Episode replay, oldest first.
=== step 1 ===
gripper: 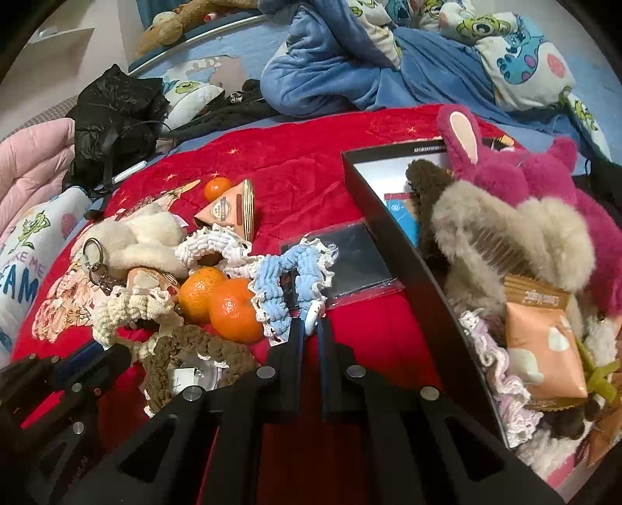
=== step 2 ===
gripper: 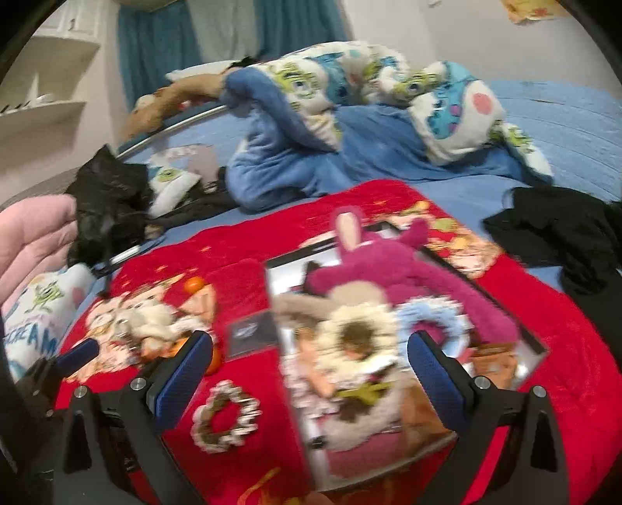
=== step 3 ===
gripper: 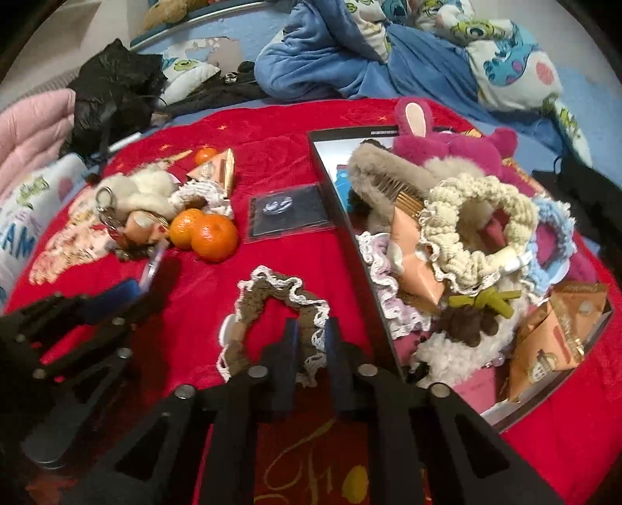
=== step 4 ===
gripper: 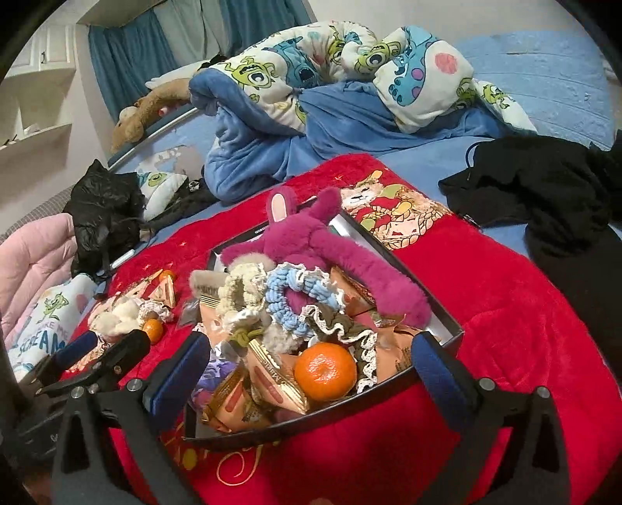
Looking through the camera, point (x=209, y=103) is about 27.6 inches away.
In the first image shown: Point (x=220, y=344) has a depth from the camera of 4.8 inches.
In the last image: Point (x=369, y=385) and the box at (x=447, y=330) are 2.6 inches apart.
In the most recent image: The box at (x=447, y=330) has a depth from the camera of 5.6 inches.
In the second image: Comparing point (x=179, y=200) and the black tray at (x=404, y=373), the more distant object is point (x=179, y=200).
